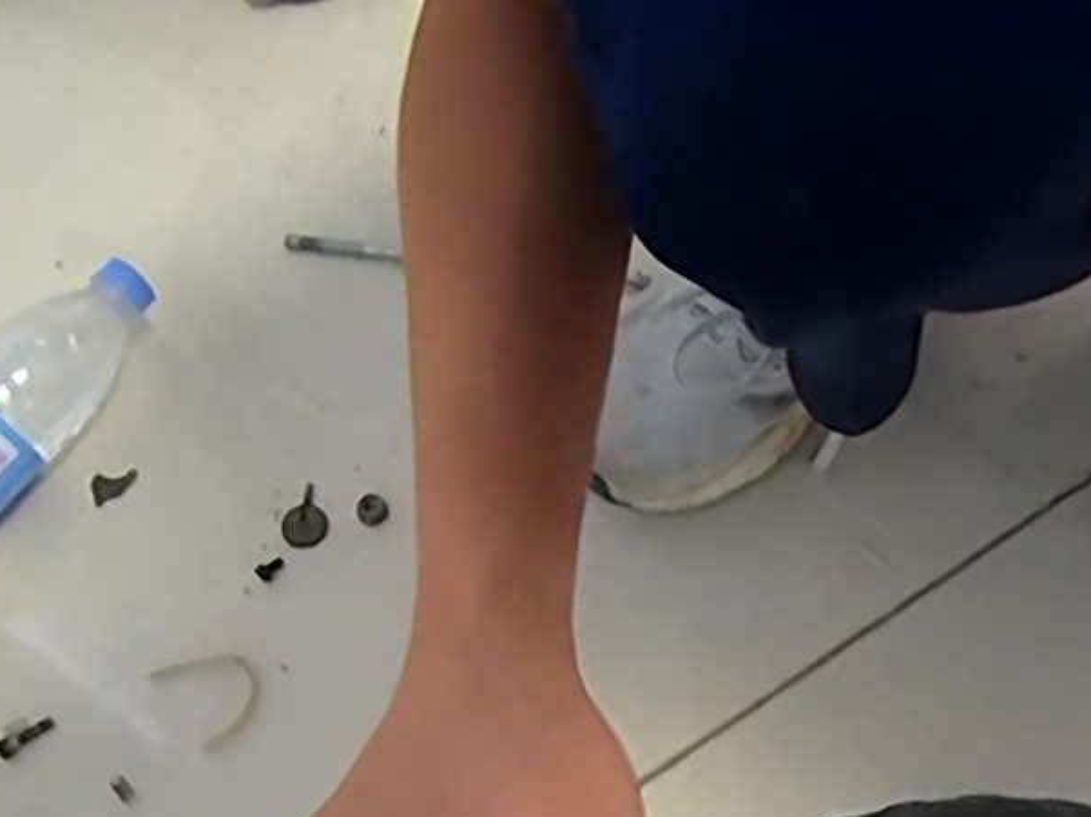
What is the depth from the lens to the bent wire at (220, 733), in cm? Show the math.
Edge pixels: (169, 664), (228, 741)
Actual size parallel to the image plane ≈ 4.5 cm
Apparent size = √((228 − 169)² + (741 − 664)²) = 97 px
Focal length ≈ 1150 px
Distance from the camera = focal length × actual size ÷ apparent size = 1150 × 4.5 ÷ 97 = 53.4 cm
